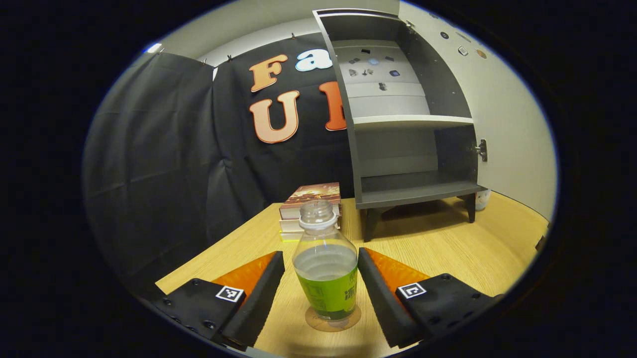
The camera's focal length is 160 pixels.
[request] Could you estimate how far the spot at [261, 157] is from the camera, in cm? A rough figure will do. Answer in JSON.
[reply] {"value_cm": 85}
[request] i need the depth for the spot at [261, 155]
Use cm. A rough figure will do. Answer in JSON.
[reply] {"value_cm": 85}
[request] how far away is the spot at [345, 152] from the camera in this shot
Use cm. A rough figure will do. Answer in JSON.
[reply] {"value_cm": 72}
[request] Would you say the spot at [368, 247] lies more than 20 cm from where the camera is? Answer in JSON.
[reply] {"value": true}
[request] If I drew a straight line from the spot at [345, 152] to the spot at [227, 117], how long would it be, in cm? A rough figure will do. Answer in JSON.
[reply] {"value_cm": 76}
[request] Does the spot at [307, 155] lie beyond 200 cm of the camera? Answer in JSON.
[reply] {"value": false}
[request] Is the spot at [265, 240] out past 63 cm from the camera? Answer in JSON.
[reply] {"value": false}
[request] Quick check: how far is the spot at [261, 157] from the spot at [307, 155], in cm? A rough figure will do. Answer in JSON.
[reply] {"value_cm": 28}
